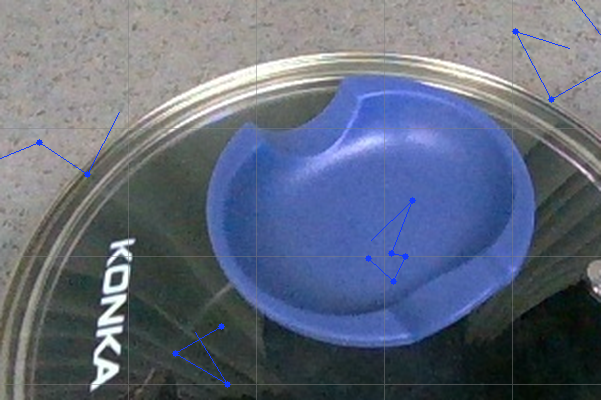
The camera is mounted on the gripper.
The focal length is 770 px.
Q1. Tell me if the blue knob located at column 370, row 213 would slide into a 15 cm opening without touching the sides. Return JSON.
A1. {"answer": true}

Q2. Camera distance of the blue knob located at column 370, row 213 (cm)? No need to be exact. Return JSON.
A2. {"answer_cm": 15}

